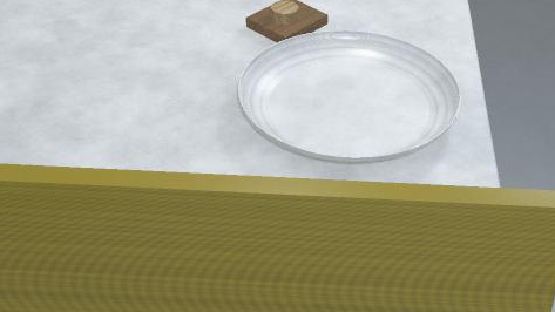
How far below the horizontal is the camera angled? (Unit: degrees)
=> 39
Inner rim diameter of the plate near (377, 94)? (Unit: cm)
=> 25.5
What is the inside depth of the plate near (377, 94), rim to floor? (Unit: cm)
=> 2.6
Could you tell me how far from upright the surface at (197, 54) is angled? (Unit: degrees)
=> 90
